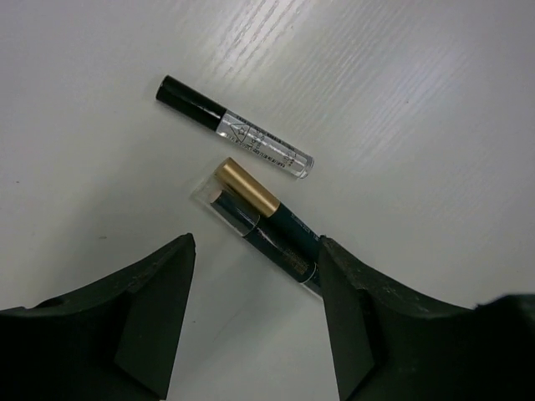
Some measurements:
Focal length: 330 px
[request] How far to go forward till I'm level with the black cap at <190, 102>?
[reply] 6.3 cm
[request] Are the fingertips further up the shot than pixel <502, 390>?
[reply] yes
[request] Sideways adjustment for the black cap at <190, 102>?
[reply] 3.4 cm to the left
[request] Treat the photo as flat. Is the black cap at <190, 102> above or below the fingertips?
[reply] above
